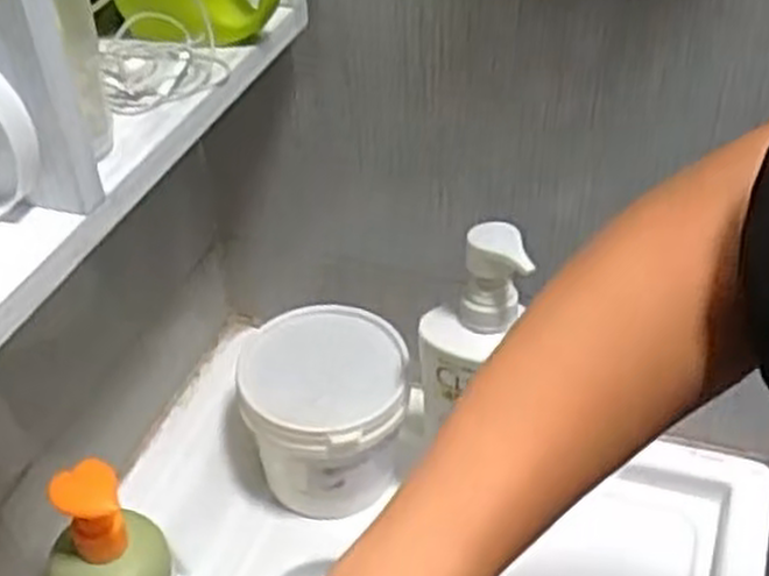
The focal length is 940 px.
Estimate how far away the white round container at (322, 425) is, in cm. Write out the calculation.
Edge pixels: (322, 304), (322, 519)
True size ≈ 16.4 cm
Size in the image = 519 − 304 = 215 px
Distance from the camera = focal length × true size ÷ size in the image = 940 × 16.4 ÷ 215 = 71.7 cm
